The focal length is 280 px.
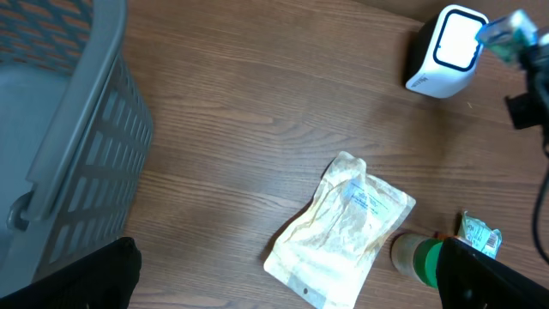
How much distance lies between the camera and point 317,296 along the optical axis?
0.406 metres

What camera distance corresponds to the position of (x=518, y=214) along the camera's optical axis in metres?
0.499

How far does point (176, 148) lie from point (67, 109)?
0.273 metres

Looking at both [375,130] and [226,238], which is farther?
[375,130]

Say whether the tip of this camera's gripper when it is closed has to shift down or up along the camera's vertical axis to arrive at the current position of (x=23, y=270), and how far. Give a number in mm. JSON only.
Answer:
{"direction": "down", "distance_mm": 31}

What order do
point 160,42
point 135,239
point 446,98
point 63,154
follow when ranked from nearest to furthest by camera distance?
point 63,154 < point 135,239 < point 160,42 < point 446,98

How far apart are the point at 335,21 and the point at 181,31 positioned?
268 millimetres

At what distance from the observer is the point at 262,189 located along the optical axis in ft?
1.435

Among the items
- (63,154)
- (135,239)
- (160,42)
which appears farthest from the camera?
(160,42)

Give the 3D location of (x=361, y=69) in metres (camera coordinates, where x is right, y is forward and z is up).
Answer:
(0.152, 0.492, 0.153)

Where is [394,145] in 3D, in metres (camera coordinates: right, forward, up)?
(0.205, 0.481, 0.017)

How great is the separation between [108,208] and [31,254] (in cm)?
14.1

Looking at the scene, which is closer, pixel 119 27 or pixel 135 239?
pixel 119 27

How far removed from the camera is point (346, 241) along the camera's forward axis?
1.359 feet

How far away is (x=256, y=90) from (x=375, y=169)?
0.238 metres

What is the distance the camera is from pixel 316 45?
1.592 ft

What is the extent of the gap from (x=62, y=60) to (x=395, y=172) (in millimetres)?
506

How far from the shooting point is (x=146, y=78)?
435 millimetres

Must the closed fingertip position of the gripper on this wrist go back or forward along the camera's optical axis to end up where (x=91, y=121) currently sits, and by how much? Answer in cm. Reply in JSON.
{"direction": "forward", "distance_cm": 7.1}

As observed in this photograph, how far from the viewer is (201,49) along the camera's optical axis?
454 millimetres

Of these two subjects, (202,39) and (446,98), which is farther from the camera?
(446,98)

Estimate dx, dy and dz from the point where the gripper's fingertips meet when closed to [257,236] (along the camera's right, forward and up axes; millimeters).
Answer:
(-26, 331, -90)

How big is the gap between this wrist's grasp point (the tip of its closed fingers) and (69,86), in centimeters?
15.3

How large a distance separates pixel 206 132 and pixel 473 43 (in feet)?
1.465

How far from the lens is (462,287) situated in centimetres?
6.9

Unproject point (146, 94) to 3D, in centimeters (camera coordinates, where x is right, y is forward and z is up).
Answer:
(-20.1, 43.1, 9.4)

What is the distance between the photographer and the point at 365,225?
0.415 metres
